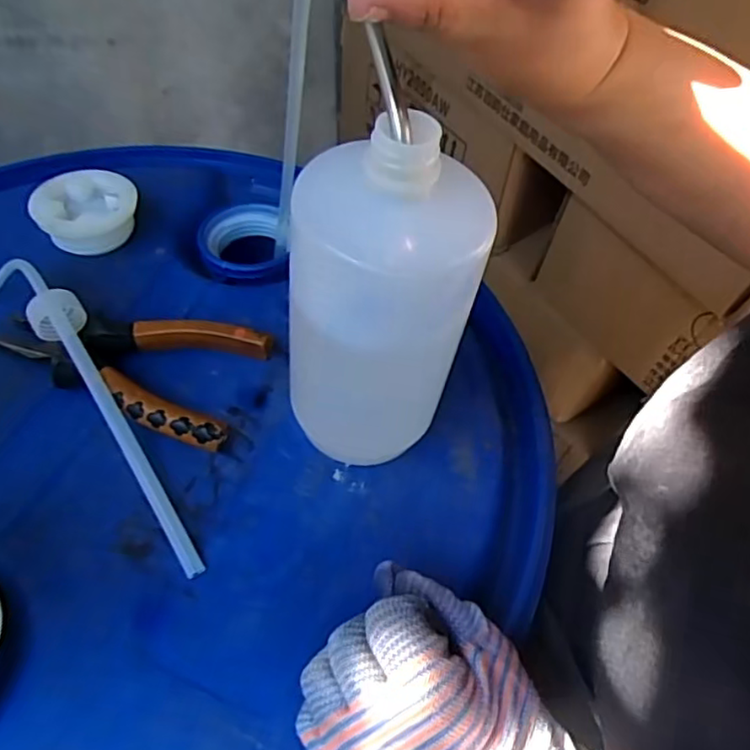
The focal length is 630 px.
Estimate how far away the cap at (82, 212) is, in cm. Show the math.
Edge pixels: (26, 208), (137, 208)
Physical span ≈ 8.3 cm
Span in the image = 137 - 26 = 111 px
Distance = focal length · physical span / span in the image = 630 · 8.3 / 111 = 47.1 cm
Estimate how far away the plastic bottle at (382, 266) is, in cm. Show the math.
Edge pixels: (384, 112), (384, 462)
Physical span ≈ 17.2 cm
Span in the image = 462 - 112 = 350 px
Distance = focal length · physical span / span in the image = 630 · 17.2 / 350 = 31.0 cm
